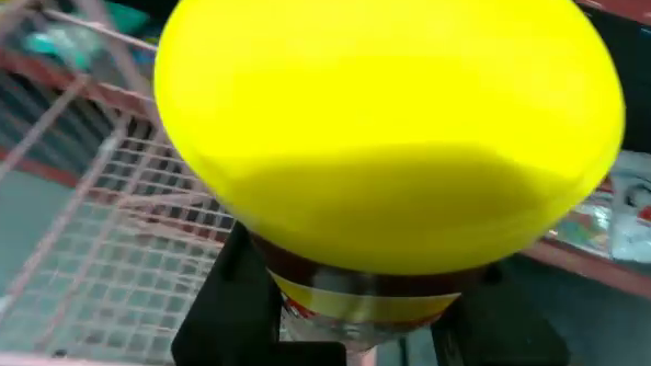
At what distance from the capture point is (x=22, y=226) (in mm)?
1024

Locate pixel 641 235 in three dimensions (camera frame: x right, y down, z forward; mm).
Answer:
(576, 95, 648)

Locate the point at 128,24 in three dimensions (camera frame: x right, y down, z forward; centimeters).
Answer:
(-44.4, -35.7, 79.8)

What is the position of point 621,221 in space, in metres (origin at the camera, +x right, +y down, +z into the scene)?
(0.547, 0.072, 0.656)

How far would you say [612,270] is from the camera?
63.8 cm

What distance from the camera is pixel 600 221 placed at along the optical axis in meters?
0.649

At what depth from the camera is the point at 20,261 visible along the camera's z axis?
968 millimetres

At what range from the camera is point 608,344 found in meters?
0.938

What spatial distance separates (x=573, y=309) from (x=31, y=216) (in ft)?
5.149

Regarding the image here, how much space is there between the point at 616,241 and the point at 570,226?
0.089m

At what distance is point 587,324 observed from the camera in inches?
37.44

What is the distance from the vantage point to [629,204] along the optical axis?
667 millimetres

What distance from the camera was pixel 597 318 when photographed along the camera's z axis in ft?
3.151

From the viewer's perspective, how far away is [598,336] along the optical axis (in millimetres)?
942

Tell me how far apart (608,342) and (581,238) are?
0.532 m
